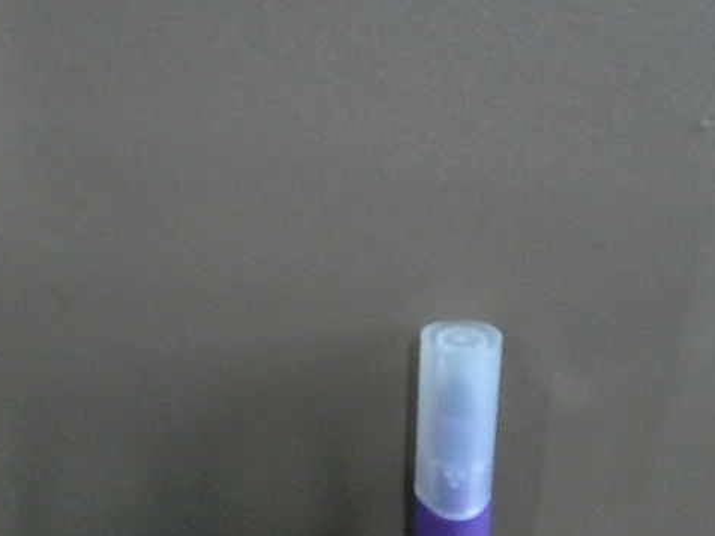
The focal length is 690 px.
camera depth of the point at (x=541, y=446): 14.9 cm
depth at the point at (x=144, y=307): 14.0 cm
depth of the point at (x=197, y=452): 15.1 cm
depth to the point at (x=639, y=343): 14.1 cm
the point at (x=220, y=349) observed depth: 14.3 cm
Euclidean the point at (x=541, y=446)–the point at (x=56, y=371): 10.2 cm
